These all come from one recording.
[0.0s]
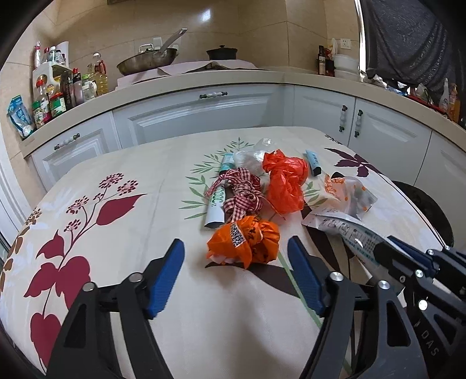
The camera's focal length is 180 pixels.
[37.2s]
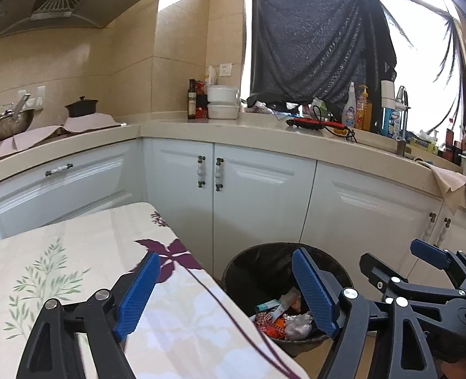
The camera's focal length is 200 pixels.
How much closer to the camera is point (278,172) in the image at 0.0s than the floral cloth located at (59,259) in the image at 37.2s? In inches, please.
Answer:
2.3
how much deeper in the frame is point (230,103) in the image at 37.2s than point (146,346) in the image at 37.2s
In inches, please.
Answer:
35.7
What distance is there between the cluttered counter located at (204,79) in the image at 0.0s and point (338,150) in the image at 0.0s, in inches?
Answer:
21.3
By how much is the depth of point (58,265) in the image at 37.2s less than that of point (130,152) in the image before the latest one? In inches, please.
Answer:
6.2
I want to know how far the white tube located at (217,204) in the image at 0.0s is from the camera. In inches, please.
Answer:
7.6
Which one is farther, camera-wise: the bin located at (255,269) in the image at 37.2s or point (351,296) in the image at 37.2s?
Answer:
bin located at (255,269) in the image at 37.2s
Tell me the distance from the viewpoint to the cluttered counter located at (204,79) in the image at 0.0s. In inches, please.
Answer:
22.5
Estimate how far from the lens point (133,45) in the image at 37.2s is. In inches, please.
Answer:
33.5
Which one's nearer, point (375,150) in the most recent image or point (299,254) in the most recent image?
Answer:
point (299,254) in the most recent image
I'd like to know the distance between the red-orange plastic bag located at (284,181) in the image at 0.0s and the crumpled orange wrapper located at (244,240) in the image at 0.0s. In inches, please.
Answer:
3.1
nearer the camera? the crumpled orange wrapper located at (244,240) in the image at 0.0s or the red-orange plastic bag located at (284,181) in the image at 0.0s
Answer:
crumpled orange wrapper
